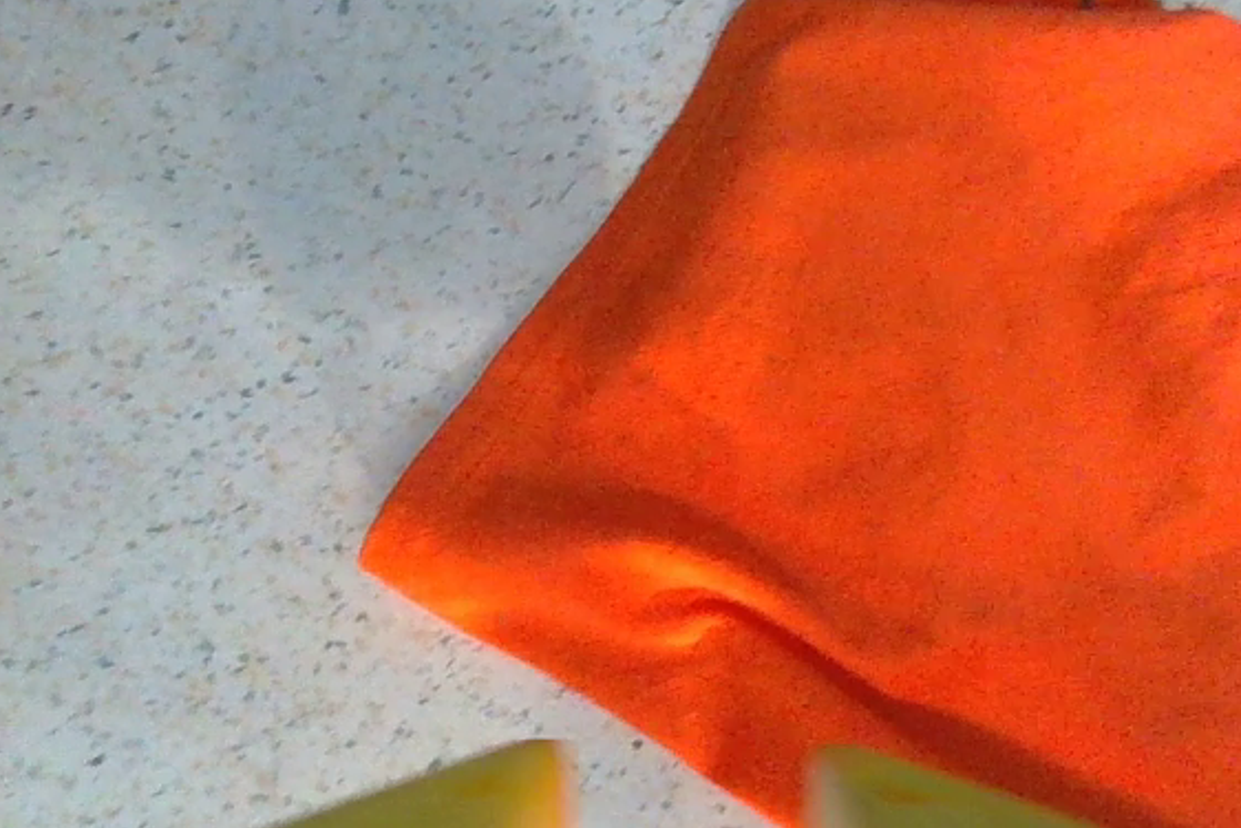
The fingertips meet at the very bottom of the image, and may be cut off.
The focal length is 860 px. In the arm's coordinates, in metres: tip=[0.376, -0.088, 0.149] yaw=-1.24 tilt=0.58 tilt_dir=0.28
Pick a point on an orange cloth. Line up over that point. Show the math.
Orange cloth: at (937, 425)
Spot straight below the gripper: (675, 658)
Error right in the image ≈ 0.070 m
Error up in the image ≈ 0.062 m
Image right, in the arm's axes = (cos(yaw), sin(yaw)) = (cos(-1.24), sin(-1.24)) = (0.325, -0.946)
Image up, in the arm's axes = (-sin(yaw), cos(yaw)) = (0.946, 0.325)
Move = error right * image right + error up * image up = 0.070 * (0.325, -0.946) + 0.062 * (0.946, 0.325) = (0.081, -0.046) m
Target = tip + move = (0.376, -0.088) + (0.081, -0.046) = (0.457, -0.134) m
Distance to move = sqrt(0.081^2 + (-0.046)^2) = 0.093 m
Lined up to begin with (within 0.02 m)? 0.093 >= 0.02, so no
